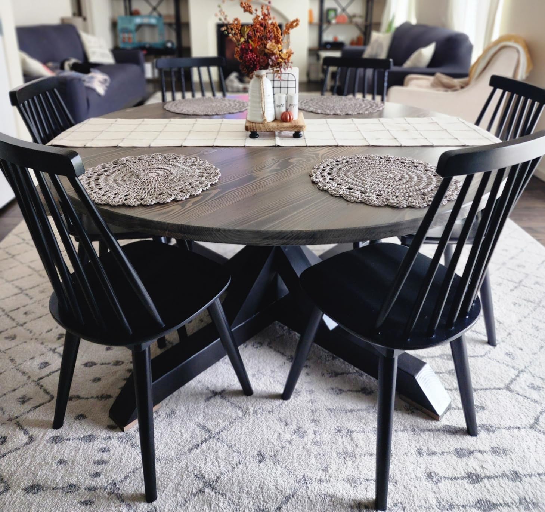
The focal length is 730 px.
Q: How much further away from here is the white ceramic vase seen at (x=257, y=97) than the black wooden foot seen at (x=145, y=418) in m?
A: Approximately 0.38 meters
Q: Are the camera and the crochet doily placemat seen at (x=381, y=180) separated by more than 0.98 meters?
A: Yes
Q: how far away is the wooden riser tray from the camera in this shot
Answer in m.
A: Approximately 2.39 meters
Q: The white grid table runner: more than 3.2 meters from the lens or not?
A: No
